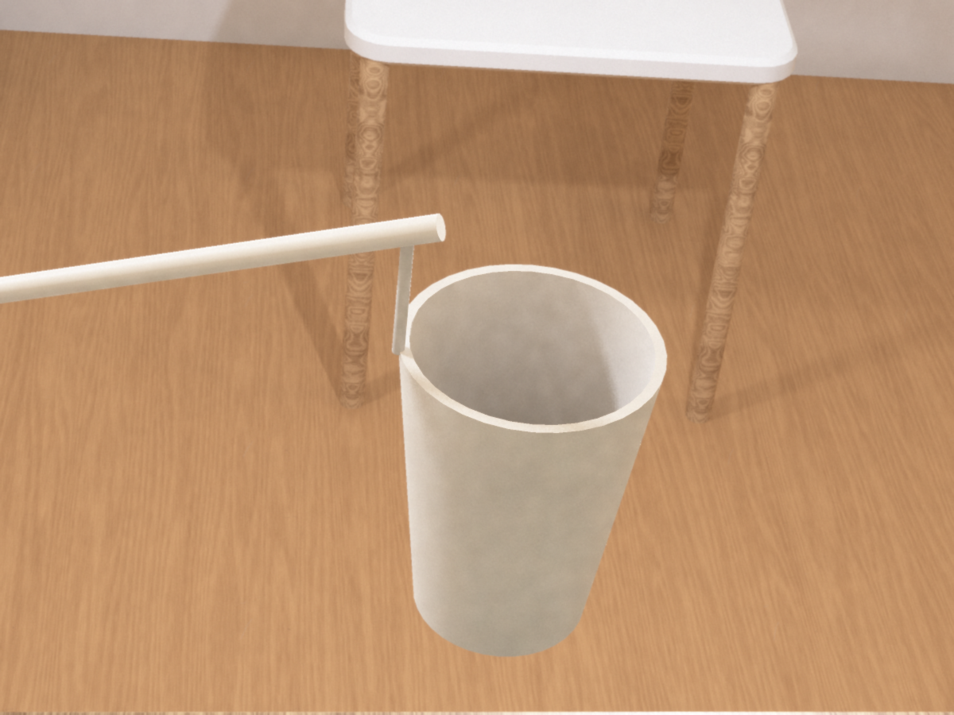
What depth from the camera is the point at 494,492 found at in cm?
54.4

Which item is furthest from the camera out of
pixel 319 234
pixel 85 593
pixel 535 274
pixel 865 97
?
pixel 865 97

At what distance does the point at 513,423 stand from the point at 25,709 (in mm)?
1468

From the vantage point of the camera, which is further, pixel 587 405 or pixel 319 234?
pixel 587 405

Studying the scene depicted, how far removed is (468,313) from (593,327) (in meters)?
0.035

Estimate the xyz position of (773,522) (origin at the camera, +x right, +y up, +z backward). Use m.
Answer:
(0.308, -0.171, -2.191)

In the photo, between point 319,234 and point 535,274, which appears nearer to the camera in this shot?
point 319,234

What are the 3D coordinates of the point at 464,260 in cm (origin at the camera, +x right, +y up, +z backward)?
(-1.5, 11.6, -250.5)

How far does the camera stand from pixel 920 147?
2.796 meters

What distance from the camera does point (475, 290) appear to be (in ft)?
1.897

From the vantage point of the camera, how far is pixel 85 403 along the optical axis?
2.240 metres

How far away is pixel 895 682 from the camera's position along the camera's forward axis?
2.027 metres

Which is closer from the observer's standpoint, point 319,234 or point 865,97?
point 319,234

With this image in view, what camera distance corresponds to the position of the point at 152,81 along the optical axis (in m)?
2.754

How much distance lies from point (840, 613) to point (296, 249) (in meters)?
1.640

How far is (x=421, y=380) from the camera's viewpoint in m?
0.538

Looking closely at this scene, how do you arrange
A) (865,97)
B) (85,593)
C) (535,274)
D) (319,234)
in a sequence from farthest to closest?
(865,97)
(85,593)
(535,274)
(319,234)

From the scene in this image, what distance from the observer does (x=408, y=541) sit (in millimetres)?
2119

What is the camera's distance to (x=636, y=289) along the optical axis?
2489 mm

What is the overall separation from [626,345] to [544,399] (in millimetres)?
37

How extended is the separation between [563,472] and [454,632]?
76mm

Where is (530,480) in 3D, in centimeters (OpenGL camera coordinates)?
(1.4, -3.1, -53.9)

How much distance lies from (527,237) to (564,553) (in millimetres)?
1998
